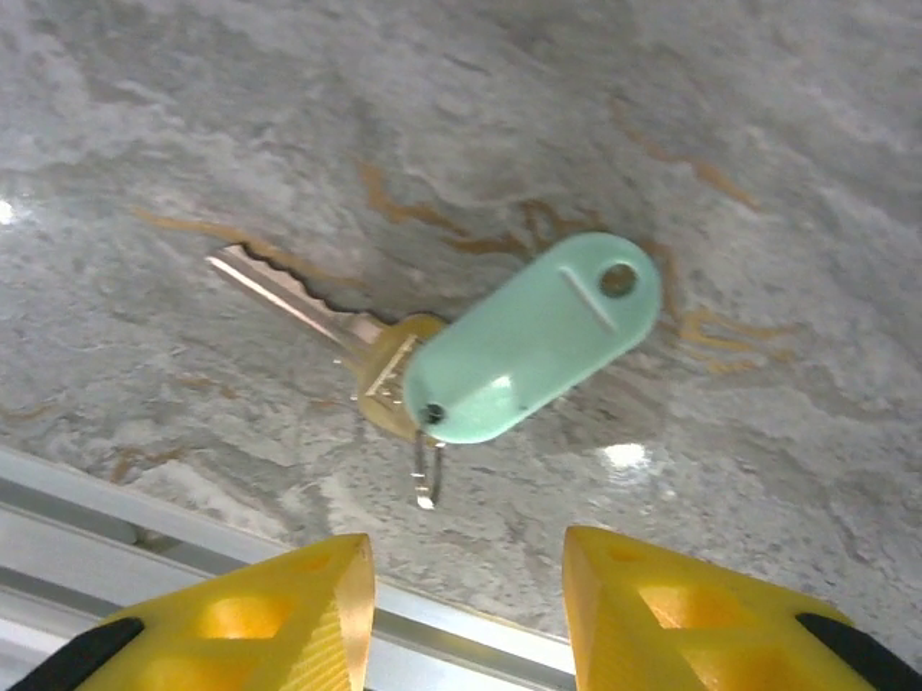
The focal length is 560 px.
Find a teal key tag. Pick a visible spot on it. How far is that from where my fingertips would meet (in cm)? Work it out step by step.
Where the fingertips would meet: pixel (469, 559), depth ~ 9.3 cm
Teal key tag: pixel (581, 305), depth ~ 9.5 cm
Forward = object depth - fingertip depth = 9.5 - 9.3 = 0.2 cm
Right of the fingertips ~ 1.9 cm
Down from the fingertips ~ -4.2 cm
Straight-line distance = sqrt(forward**2 + right**2 + down**2) = sqrt(0.2**2 + 1.9**2 + (-4.2)**2) = 4.6 cm
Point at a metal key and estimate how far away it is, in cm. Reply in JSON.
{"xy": [376, 349], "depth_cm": 10.2}
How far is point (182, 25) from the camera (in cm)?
8.3
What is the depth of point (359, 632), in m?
0.084
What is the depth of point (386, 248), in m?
0.094
